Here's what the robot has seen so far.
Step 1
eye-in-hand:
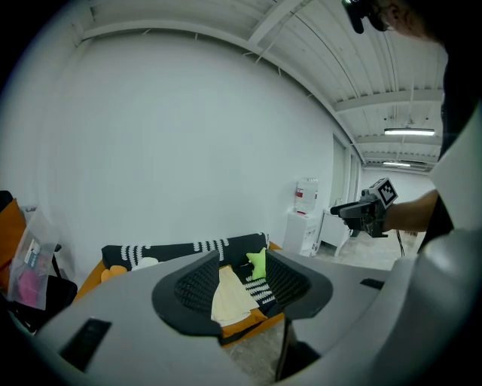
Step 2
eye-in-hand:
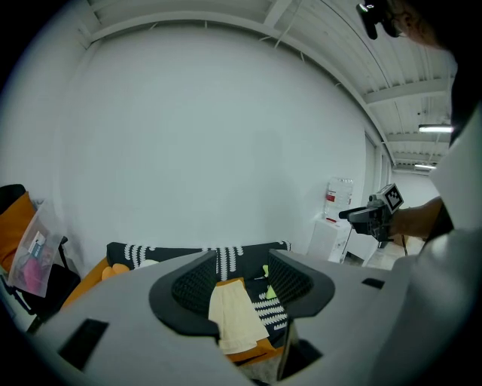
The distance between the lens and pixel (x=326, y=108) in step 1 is 168 cm.
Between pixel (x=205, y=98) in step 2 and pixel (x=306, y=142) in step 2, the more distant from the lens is pixel (x=306, y=142) in step 2.
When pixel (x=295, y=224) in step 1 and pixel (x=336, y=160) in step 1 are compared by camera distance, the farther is pixel (x=336, y=160) in step 1.
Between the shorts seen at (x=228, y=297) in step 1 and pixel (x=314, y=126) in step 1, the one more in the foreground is the shorts seen at (x=228, y=297) in step 1.
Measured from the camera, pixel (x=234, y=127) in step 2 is 76 cm away.
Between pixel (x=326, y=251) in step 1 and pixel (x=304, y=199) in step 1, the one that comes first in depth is pixel (x=304, y=199) in step 1.
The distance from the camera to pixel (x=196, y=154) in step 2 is 71 cm.
